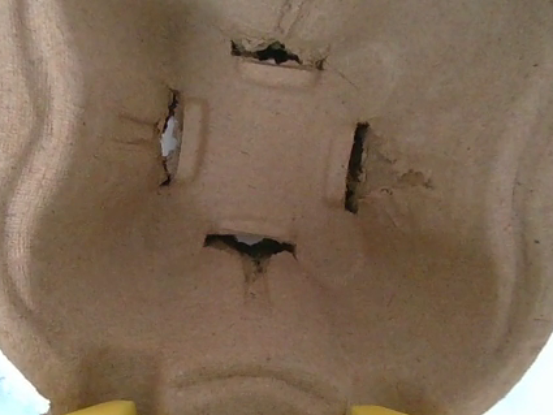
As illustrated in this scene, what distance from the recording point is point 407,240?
0.11 metres

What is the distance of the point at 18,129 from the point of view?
7.5 cm

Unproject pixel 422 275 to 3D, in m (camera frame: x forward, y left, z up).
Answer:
(0.107, -0.030, -0.014)

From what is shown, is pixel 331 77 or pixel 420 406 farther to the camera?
pixel 331 77

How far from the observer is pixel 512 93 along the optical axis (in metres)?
0.10

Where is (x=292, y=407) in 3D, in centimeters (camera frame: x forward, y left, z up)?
(8.5, -0.3, -3.4)

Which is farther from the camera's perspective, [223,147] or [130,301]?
[223,147]

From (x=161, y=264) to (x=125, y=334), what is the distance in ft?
0.08

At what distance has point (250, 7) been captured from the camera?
10.6 centimetres

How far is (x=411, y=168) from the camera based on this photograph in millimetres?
111

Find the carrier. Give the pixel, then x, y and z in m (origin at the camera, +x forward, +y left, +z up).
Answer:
(267, 148), at (0.123, 0.002, 0.014)

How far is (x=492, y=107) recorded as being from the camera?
0.324 feet

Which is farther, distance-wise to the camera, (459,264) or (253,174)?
(253,174)

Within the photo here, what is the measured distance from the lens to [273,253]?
0.13m

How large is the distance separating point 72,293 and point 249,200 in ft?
0.16

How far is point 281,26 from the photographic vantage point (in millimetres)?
111

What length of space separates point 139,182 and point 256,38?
4.1 cm

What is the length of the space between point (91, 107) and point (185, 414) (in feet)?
0.17
